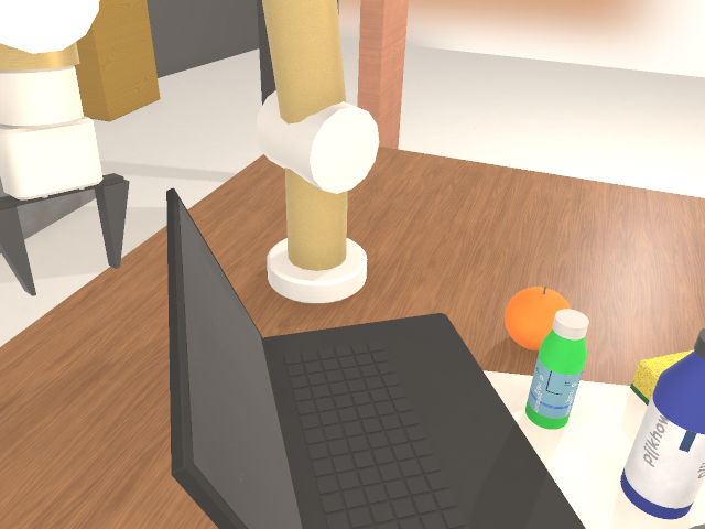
How much distance separates the camera from the point at (299, 367)?

66.0 centimetres

I'd like to know the distance between the laptop located at (337, 418) and the point at (375, 177).

61.5 centimetres

Need the camera-distance difference: the laptop located at (337, 418) minus the point at (62, 12).

11.4 centimetres

Quick one: depth of the point at (375, 177)?

112.9 centimetres

please estimate depth for the bottle located at (557, 370)

57.4 centimetres

Need depth of the point at (398, 56) from the camera.

200.5 centimetres

Based on this photo, what's the distance between the bottle located at (557, 370) and the point at (322, 214)?

32.9 centimetres

